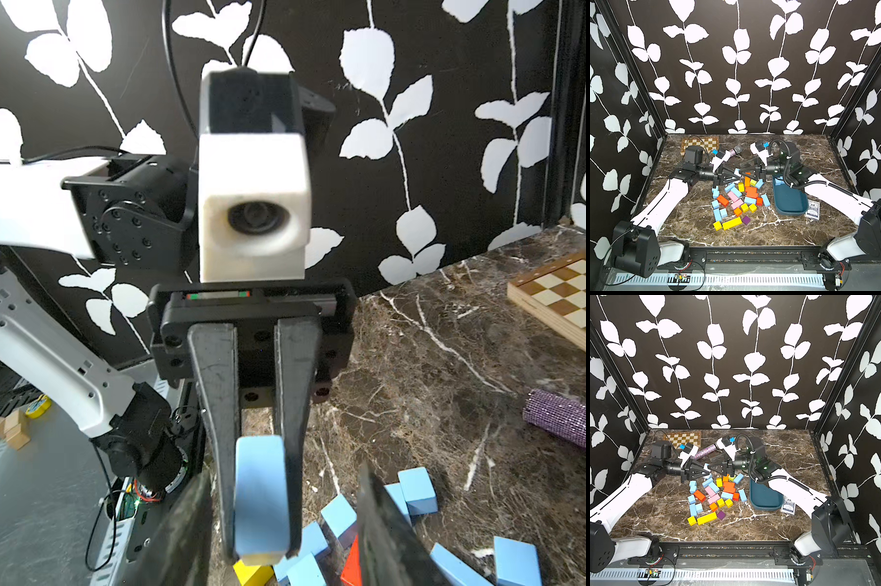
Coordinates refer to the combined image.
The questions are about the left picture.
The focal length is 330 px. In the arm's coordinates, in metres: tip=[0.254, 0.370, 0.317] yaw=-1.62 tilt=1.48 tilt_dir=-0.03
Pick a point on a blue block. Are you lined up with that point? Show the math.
Blue block: at (259, 496)
Going straight down, the gripper lands at: (294, 518)
Offset right in the image: about -0.009 m
Offset up in the image: about 0.005 m
Image right, in the arm's axes = (cos(yaw), sin(yaw)) = (cos(-1.62), sin(-1.62)) = (-0.049, -0.999)
Image up, in the arm's axes = (-sin(yaw), cos(yaw)) = (0.999, -0.049)
Move = offset right * image right + offset up * image up = -0.009 * (-0.049, -0.999) + 0.005 * (0.999, -0.049) = (0.005, 0.009) m
Goal = tip + move = (0.254, 0.370) + (0.005, 0.009) = (0.259, 0.379) m
Distance to move = sqrt(0.005^2 + 0.009^2) = 0.010 m
Lined up (within 0.02 m)? 0.010 < 0.02, so yes
